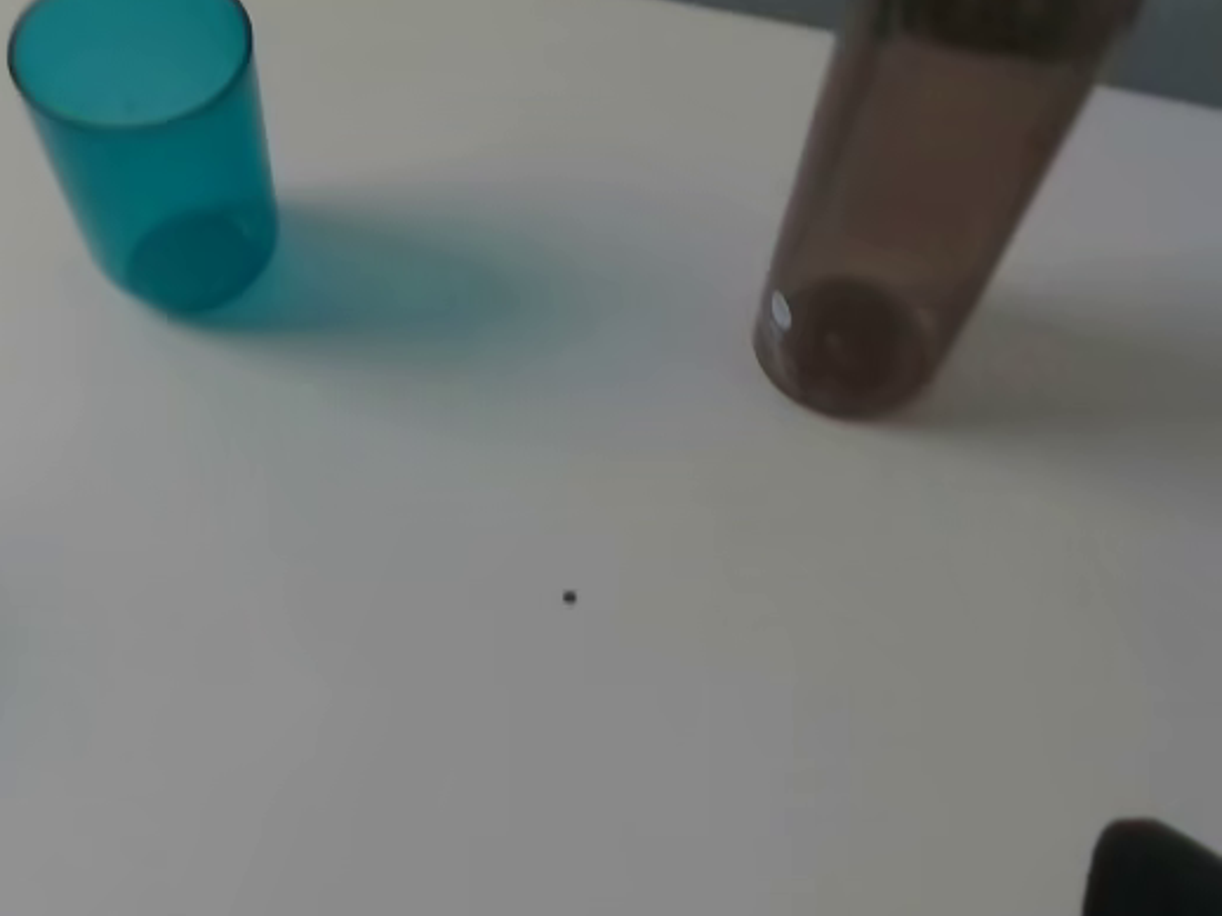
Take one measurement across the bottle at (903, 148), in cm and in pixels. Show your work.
Real size ≈ 5.8 cm
Edges: (815, 122), (1036, 187)
Size in pixels = √((1036 − 815)² + (187 − 122)²) = 230 px
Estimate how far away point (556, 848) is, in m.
0.405
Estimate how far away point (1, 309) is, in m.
0.488
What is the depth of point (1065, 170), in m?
0.523
